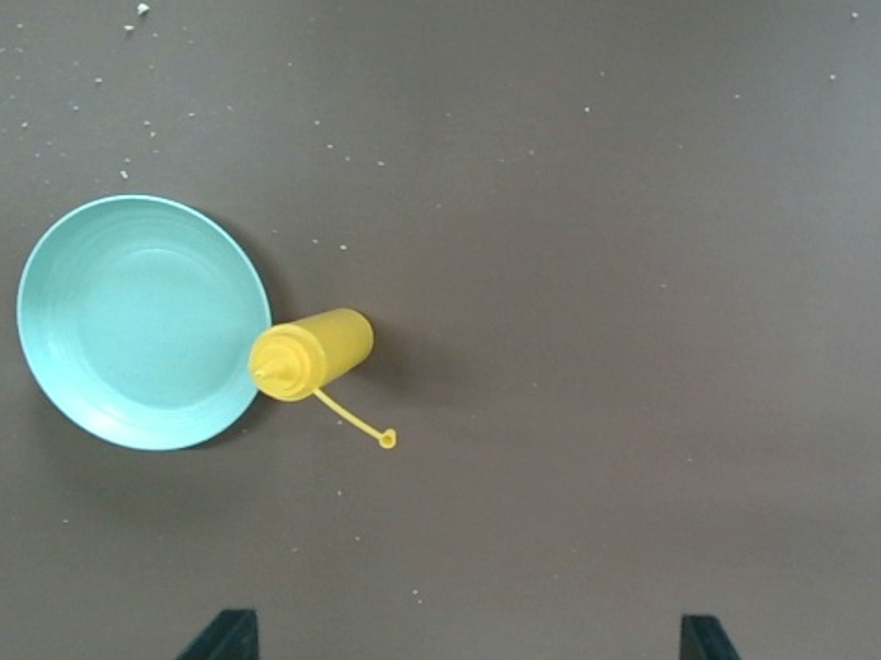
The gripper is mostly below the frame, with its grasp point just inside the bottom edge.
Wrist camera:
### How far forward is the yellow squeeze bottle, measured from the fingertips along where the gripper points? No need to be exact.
0.28 m

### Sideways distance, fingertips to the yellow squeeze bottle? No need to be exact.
Left by 0.11 m

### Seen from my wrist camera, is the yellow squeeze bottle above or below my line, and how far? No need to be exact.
Up by 0.04 m

